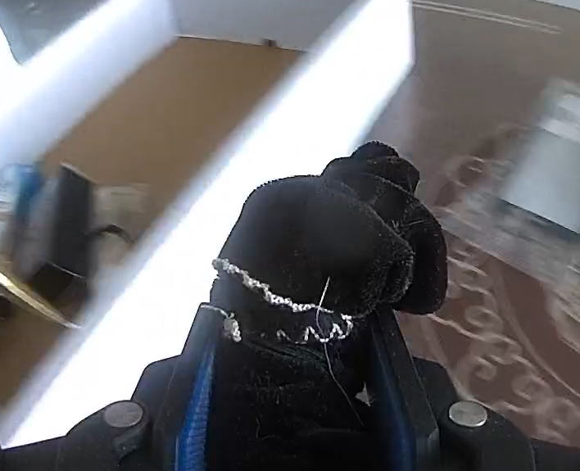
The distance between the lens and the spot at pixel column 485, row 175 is 14 in.
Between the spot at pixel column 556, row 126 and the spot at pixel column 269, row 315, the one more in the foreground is the spot at pixel column 269, row 315.
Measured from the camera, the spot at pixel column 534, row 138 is 14 in away.
